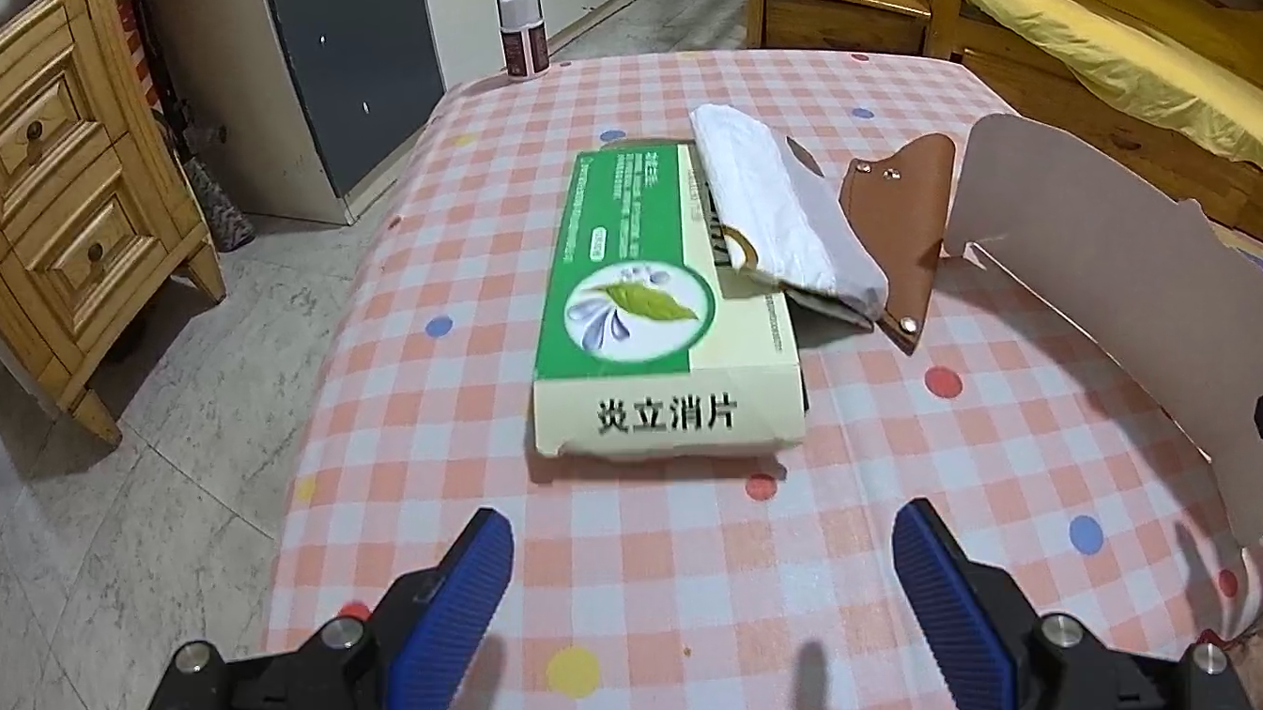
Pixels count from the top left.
### is the green medicine box located at (664, 350) thinner than 60 millimeters across
no

### How far is the small spray bottle located at (523, 33) from the green medicine box located at (664, 350) (mm)?
around 318 millimeters

### Which of the two, the small spray bottle located at (523, 33) or the green medicine box located at (664, 350), is further from the camera?
the small spray bottle

